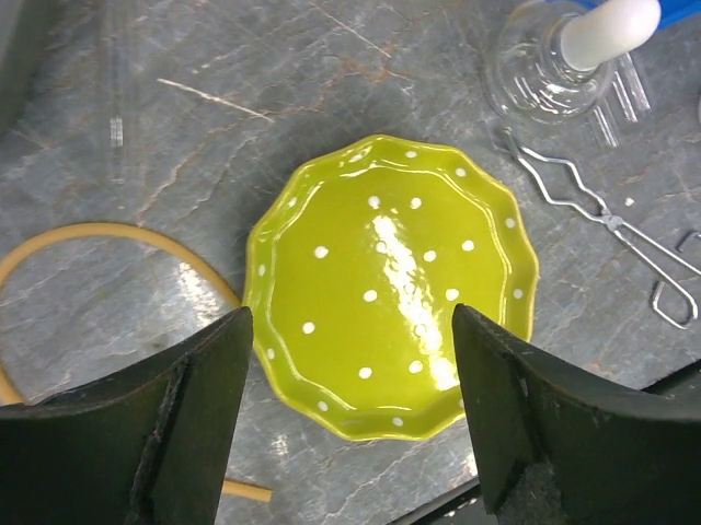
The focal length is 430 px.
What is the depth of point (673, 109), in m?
0.332
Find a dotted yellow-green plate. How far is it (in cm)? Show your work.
Location: (388, 232)
Edges: (289, 404), (480, 171)
Span in the image = √((480 − 289)² + (404 − 171)²) = 301 px
Actual span ≈ 19.0 cm
Depth = focal length × actual span ÷ span in the image = 430 × 19.0 ÷ 301 = 27.1 cm
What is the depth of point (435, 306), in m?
0.292
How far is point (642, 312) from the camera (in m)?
0.341
